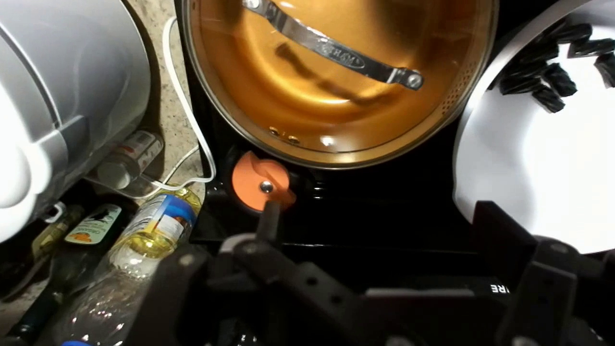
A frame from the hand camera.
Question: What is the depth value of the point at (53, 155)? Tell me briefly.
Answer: The distance between the lens and the point at (53, 155) is 28.9 cm.

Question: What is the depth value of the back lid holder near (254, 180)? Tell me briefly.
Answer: The distance between the lens and the back lid holder near (254, 180) is 31.0 cm.

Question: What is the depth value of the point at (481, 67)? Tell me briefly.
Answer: The distance between the lens and the point at (481, 67) is 27.5 cm.

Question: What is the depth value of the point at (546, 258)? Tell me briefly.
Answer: The distance between the lens and the point at (546, 258) is 11.0 cm.

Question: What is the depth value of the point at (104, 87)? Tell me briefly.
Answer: The distance between the lens and the point at (104, 87) is 35.4 cm.

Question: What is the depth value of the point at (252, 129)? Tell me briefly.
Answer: The distance between the lens and the point at (252, 129) is 31.3 cm.

